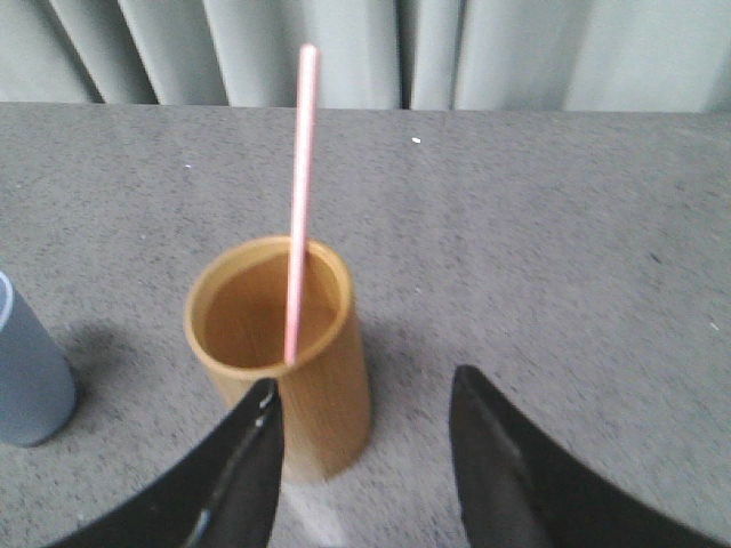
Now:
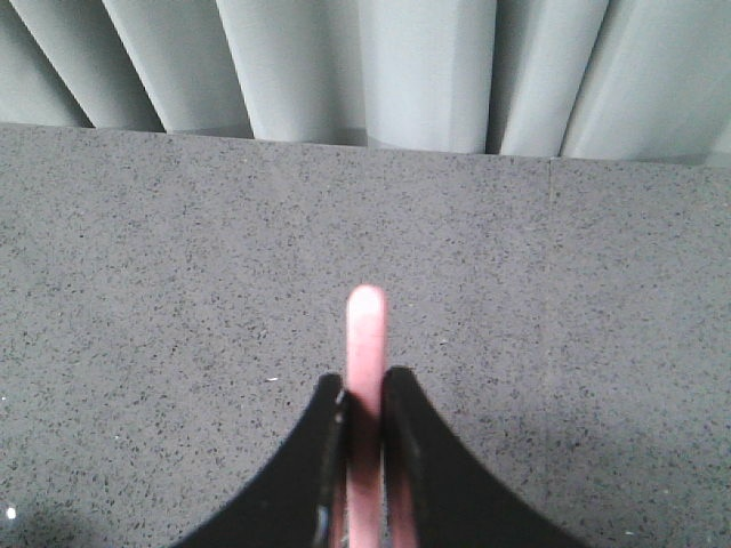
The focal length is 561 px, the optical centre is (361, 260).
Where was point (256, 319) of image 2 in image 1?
[235, 211]
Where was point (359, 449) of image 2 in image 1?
on the gripper
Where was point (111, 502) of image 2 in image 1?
[138, 316]
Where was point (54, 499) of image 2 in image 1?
[96, 317]
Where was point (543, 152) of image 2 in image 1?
[439, 104]
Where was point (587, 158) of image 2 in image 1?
[469, 108]
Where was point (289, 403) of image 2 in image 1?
hidden
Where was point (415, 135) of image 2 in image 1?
[348, 96]
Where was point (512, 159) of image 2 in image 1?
[417, 111]
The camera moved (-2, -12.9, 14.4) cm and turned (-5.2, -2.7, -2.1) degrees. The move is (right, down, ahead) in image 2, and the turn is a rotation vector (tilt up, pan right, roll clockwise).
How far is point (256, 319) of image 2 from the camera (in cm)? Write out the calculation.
In image 1: (235, 211)
Lens distortion: small
Corrected for the turn = (235, 211) rotated by (5.2, 2.7, 2.1) degrees = (264, 156)
Shift in y = 156 - 319 = -163 px
Pixels from centre = 156 - 260 = -104 px
Depth = (focal length * move down - pixels from centre * move ahead) / shift = (561 * (-12.9) - (-104) * 14.4) / (-163) = (-7236.9 - (-1497.6)) / (-163) = -5739.3 / (-163) = 35.2 cm
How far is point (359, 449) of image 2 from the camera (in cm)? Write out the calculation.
In image 1: it moves with the camera, so can't triangulate
Depth ~ 9.0 cm
